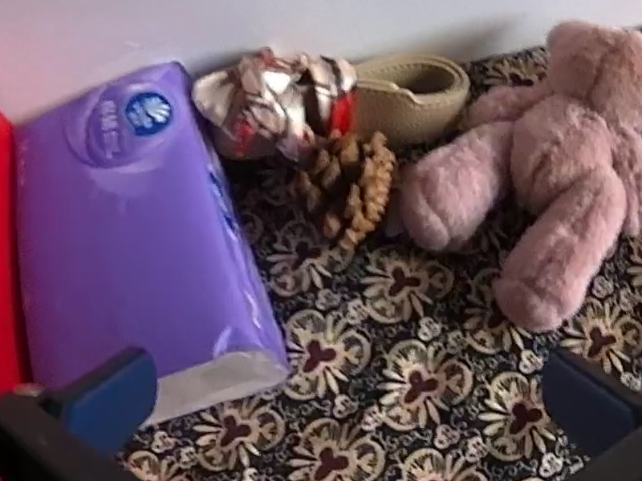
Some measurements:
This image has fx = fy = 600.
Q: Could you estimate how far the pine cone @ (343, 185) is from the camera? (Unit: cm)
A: 25.5cm
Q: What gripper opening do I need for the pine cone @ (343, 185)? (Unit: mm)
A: 40mm
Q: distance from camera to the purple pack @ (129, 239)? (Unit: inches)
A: 8.8in
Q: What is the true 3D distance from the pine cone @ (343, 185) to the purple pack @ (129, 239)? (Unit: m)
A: 0.092m
